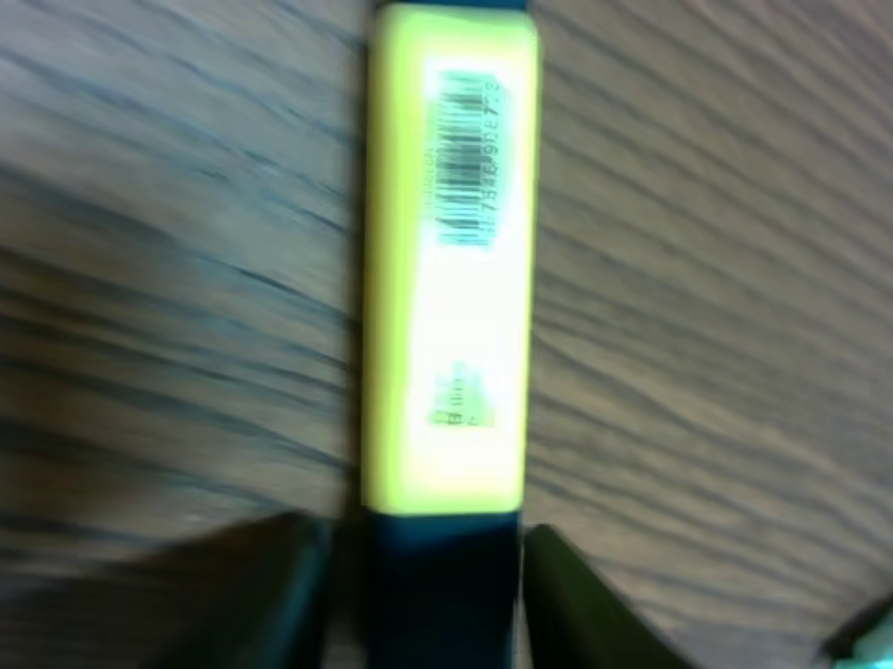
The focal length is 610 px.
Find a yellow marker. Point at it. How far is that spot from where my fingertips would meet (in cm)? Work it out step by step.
Where the fingertips would meet: at (428, 553), depth ≈ 9.5 cm
Yellow marker: at (454, 80), depth ≈ 8.8 cm
Ahead = object depth - fingertip depth = 8.8 - 9.5 = -0.7 cm
Right of the fingertips ≈ 0.4 cm
Down from the fingertips ≈ -7.2 cm
Total distance = √(ahead² + right² + down²) = √((-0.7)² + 0.4² + (-7.2)²) = 7.2 cm
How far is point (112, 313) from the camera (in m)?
0.082
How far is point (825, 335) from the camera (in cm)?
16.8
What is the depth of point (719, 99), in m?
0.140
